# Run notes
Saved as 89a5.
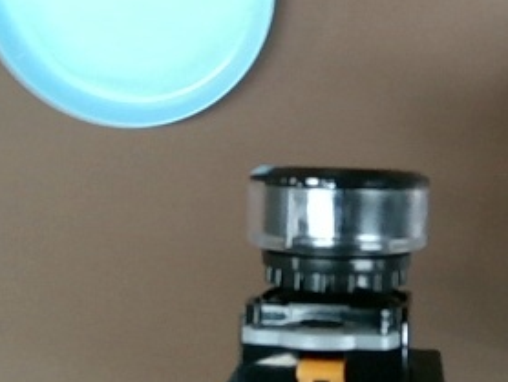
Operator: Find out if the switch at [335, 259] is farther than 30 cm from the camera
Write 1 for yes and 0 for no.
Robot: 0
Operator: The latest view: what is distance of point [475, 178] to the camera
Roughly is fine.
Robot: about 50 cm
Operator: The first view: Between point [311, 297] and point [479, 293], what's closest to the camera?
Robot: point [311, 297]
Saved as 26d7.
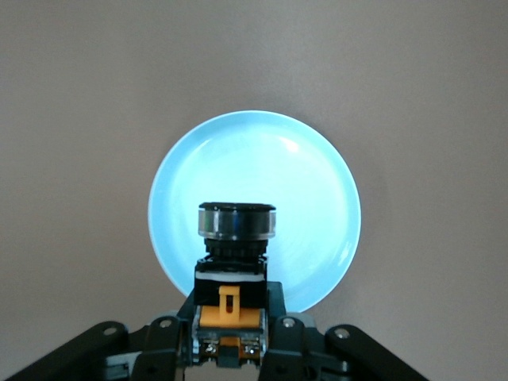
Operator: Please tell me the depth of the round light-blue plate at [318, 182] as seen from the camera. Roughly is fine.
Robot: about 27 cm
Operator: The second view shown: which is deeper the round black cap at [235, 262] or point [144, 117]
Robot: point [144, 117]
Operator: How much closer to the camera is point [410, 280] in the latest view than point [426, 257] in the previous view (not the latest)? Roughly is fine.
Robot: 24 cm
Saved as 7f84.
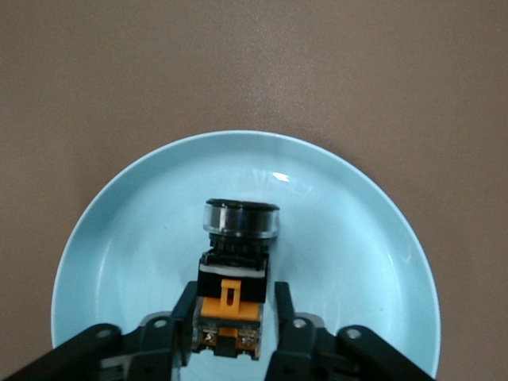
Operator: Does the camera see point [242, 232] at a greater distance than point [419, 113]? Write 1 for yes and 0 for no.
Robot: 0
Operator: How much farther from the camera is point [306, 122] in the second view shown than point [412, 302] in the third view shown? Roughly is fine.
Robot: 13 cm
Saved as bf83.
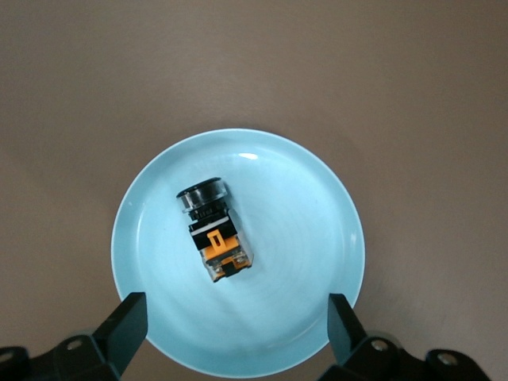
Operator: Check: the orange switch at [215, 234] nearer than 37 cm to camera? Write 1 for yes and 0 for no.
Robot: 1
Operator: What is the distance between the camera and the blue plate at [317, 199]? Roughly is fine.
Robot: about 23 cm
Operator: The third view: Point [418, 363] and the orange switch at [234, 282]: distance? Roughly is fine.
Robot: about 10 cm
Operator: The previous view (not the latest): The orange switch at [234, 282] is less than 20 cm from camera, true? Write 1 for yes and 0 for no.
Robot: 1
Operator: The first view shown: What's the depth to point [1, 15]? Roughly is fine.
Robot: about 48 cm
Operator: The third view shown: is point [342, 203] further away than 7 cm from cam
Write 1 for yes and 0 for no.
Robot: 1
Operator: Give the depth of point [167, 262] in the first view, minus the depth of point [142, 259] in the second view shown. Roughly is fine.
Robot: 24 cm
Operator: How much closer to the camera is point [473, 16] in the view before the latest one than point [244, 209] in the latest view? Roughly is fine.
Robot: 8 cm
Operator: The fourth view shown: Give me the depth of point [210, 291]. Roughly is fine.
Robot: about 24 cm
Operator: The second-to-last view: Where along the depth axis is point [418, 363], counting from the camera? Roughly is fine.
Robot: about 15 cm
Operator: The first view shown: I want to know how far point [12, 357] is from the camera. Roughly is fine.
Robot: about 57 cm
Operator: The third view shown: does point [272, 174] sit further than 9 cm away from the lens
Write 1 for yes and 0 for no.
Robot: 1
